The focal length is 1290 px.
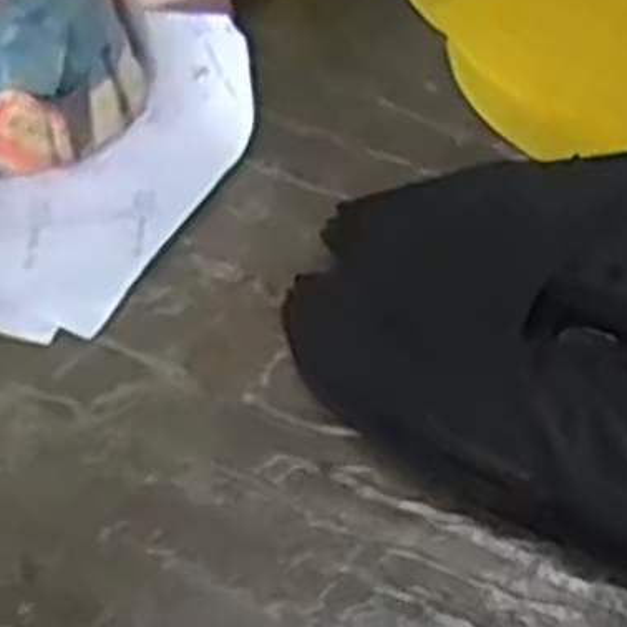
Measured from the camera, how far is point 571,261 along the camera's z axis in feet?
1.889

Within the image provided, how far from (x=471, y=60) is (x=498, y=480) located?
0.271 meters

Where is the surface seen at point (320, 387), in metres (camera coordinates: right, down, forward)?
(0.003, 0.033, 0.572)

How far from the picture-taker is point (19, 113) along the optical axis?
0.651m

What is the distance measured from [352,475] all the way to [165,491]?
3.13 inches

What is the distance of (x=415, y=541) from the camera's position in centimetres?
51.6

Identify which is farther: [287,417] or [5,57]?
[5,57]

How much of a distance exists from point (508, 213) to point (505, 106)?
0.319ft

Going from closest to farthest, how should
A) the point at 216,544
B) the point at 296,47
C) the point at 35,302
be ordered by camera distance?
1. the point at 216,544
2. the point at 35,302
3. the point at 296,47

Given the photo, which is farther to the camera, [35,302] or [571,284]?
[35,302]

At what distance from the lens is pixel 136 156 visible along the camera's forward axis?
0.682 metres

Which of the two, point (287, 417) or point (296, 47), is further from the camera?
point (296, 47)

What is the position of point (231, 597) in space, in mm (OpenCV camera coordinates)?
(-33, 113, 510)

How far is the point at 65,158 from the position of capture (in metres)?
0.678

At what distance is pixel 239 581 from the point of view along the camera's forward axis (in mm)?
515

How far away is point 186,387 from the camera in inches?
23.01

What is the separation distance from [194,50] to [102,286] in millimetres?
141

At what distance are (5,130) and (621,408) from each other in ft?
1.094

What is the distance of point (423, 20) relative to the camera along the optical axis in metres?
0.732

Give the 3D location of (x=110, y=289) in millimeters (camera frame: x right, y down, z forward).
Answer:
(-96, -11, 629)

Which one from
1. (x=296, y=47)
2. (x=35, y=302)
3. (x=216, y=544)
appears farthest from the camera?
(x=296, y=47)

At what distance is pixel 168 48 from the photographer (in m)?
0.710

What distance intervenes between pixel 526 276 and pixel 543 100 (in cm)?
13.1
